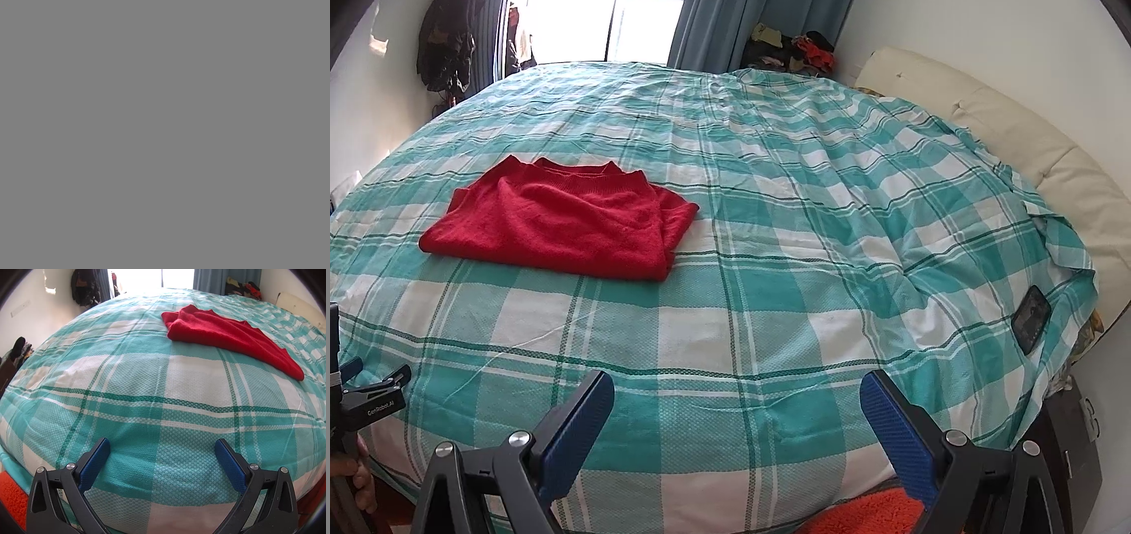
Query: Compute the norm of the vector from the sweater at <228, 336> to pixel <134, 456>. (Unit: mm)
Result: 219
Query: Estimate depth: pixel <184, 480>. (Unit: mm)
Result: 80
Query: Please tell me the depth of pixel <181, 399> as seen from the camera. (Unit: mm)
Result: 121
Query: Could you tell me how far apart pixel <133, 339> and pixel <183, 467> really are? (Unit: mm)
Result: 216
